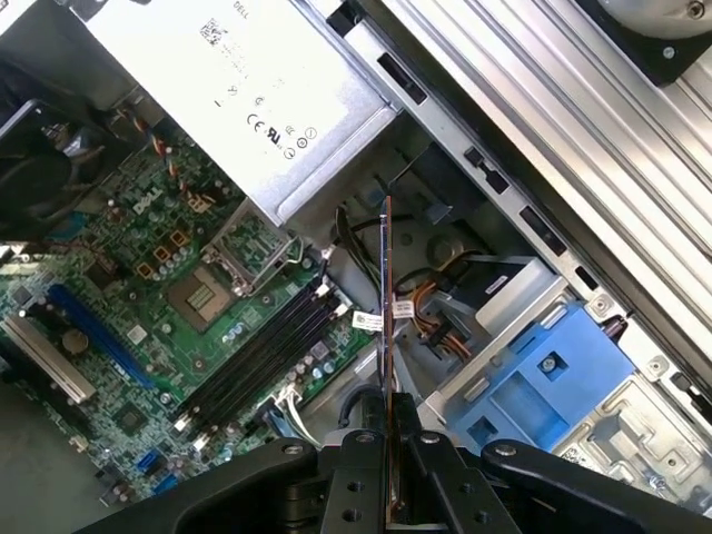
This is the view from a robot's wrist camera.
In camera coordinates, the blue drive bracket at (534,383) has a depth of 20 cm.
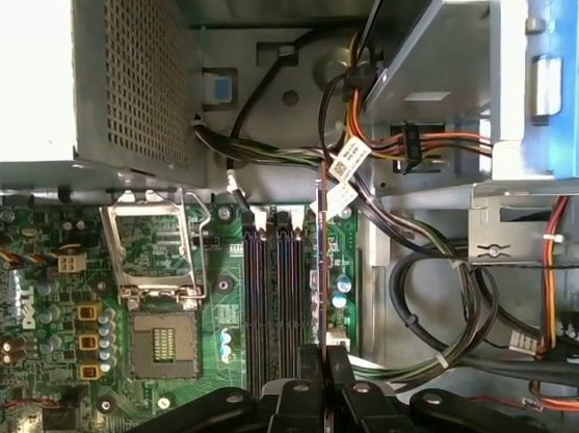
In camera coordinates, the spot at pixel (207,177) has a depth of 26 cm.
